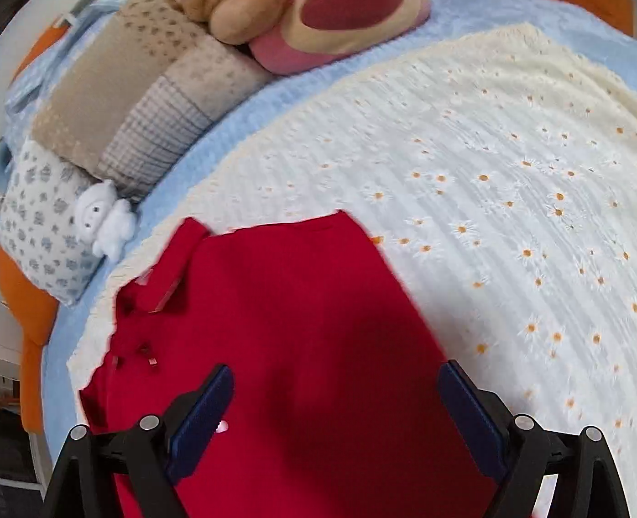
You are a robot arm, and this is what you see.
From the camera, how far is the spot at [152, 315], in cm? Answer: 26.0 cm
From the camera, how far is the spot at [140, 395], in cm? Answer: 24.5 cm
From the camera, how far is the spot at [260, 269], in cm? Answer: 21.9 cm
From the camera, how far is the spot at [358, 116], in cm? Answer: 27.7 cm
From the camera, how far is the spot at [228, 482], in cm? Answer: 15.6 cm
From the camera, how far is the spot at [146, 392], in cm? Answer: 24.2 cm
